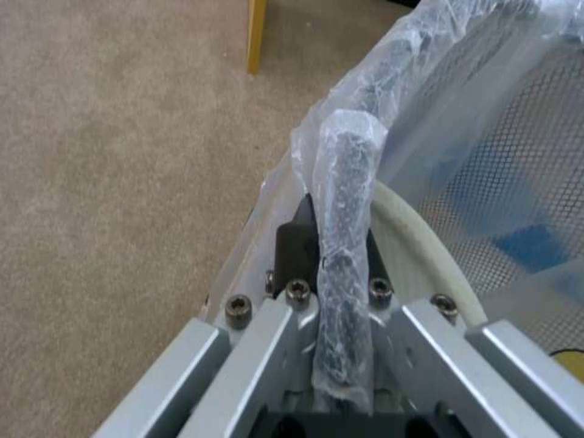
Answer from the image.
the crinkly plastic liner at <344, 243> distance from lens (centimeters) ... 9.4
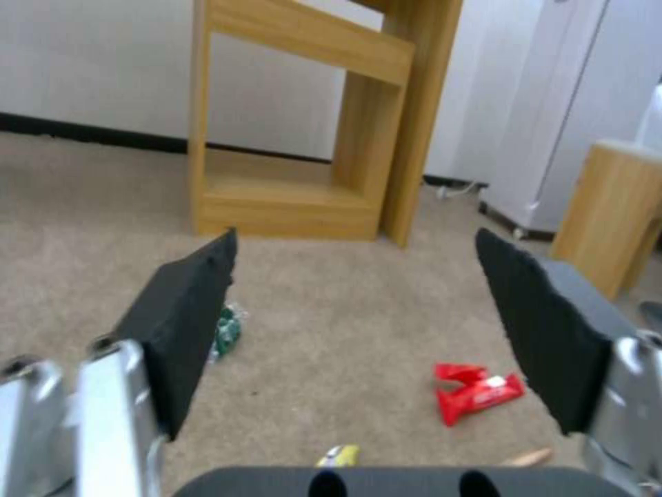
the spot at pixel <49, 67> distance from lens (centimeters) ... 113.7
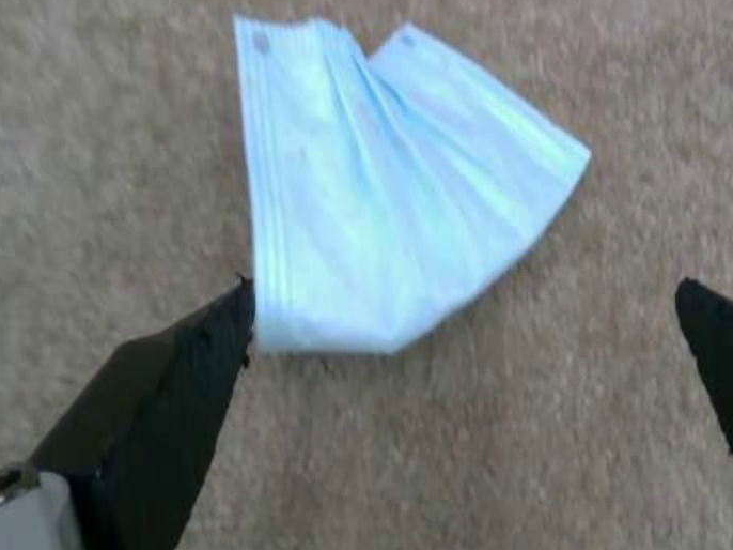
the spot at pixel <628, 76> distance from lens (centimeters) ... 19.3
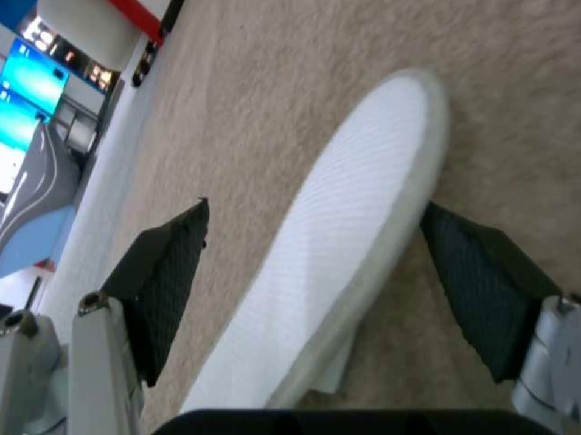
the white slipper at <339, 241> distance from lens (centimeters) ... 14.5
